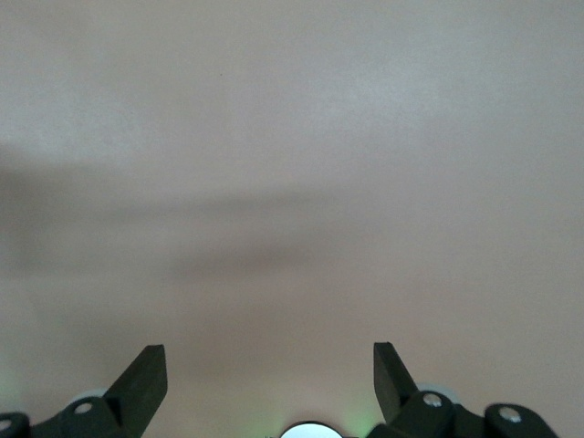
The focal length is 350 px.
Checking: how far is the spot at <350, 287> from the spot at <27, 380>? (in centimeters) A rough figure will do. Write numbers in words.
sixty-nine centimetres
Checking: how far is the spot at <485, 87> from the spot at <524, 16>? (in centimeters) A rough figure will do. Write numbers in words.
eleven centimetres
Checking: how far is the spot at <44, 311> from the spot at <106, 131>? (in centimeters) A rough figure will do. Write numbers in words.
thirty-eight centimetres
